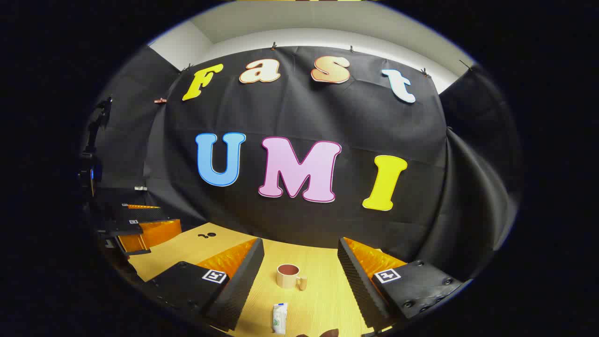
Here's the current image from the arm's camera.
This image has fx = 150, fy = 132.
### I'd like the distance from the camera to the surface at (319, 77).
It's about 24.0 in away.

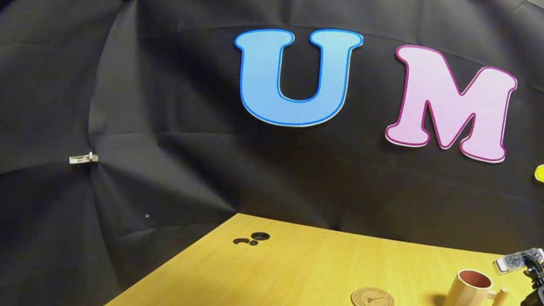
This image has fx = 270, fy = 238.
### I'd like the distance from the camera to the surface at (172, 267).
It's about 20.1 in away.

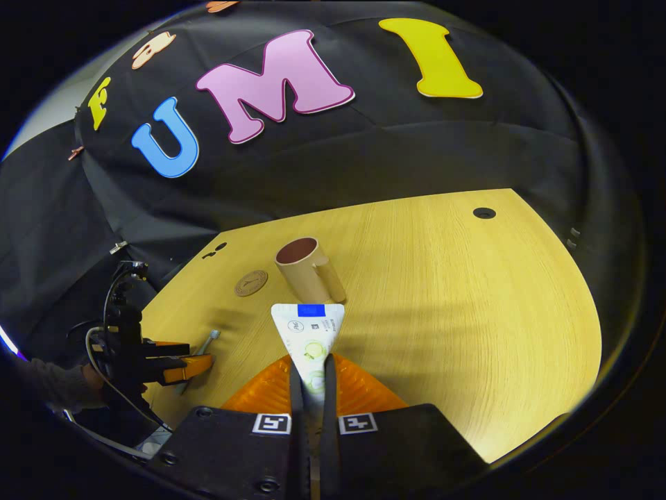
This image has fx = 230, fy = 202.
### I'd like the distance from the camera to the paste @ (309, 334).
It's about 5.0 in away.

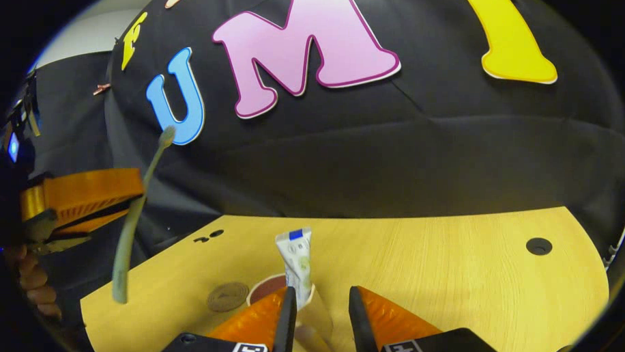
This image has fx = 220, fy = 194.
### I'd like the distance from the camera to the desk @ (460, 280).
It's about 8.5 in away.

